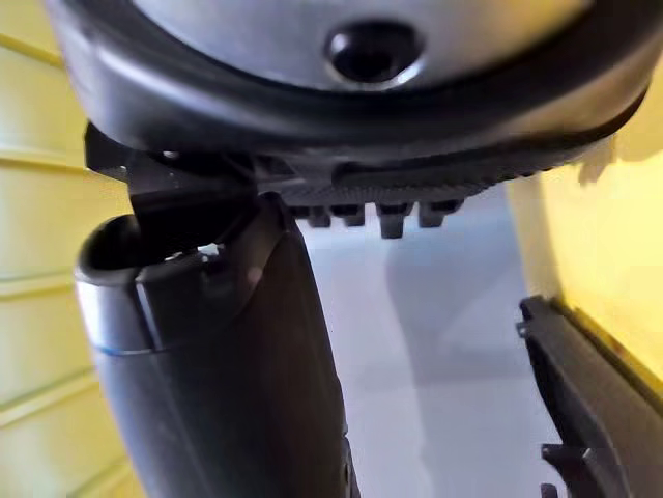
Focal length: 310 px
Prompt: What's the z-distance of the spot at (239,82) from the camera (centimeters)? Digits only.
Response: 5.2

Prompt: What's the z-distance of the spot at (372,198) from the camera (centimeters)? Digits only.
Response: 8.2

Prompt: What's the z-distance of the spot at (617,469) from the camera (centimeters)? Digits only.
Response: 13.9

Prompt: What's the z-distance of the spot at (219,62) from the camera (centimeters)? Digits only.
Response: 5.2

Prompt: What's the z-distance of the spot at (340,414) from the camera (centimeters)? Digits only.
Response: 9.0

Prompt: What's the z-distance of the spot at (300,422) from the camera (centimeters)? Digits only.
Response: 7.3

